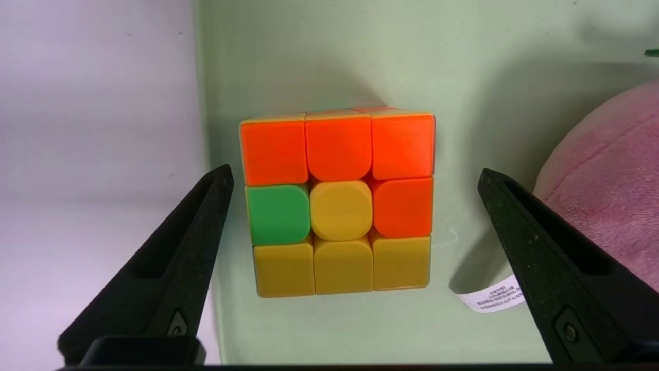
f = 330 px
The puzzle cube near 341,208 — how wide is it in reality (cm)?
1.9 centimeters
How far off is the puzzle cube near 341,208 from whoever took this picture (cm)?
10.0 centimeters
